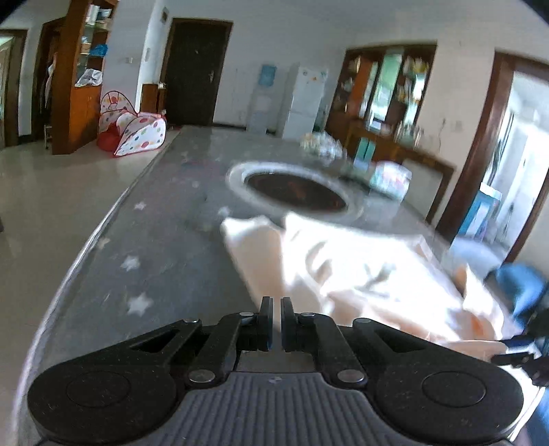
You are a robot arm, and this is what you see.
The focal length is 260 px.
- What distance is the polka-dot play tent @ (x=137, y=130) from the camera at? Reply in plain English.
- 2.30 m or so.
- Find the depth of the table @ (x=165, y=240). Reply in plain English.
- 0.31 m, roughly.
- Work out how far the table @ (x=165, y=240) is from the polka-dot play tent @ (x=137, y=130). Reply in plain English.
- Straight line: 2.70 m.
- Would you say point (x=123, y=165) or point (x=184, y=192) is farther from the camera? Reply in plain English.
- My answer is point (x=123, y=165).
